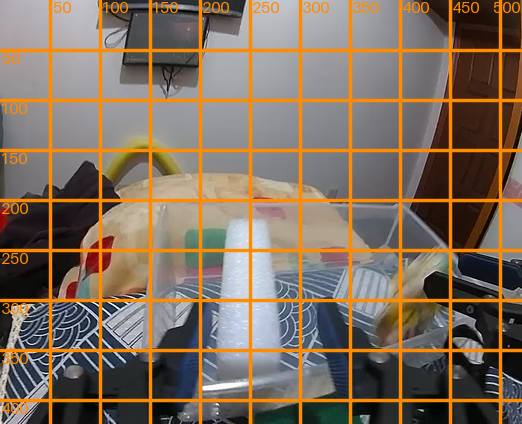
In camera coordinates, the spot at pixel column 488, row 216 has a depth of thirty-seven inches.
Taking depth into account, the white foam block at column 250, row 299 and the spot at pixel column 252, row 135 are fifty-seven inches apart.
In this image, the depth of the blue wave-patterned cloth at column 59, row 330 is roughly six inches.
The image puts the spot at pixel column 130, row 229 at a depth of nineteen inches.
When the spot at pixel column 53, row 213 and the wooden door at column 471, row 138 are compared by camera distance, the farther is the wooden door at column 471, row 138.
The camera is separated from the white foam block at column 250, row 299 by five inches.
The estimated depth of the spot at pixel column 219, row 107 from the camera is fifty-four inches.
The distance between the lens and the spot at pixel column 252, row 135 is fifty-nine inches.
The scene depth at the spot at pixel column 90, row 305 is eight inches.
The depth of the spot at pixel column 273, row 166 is sixty-four inches.
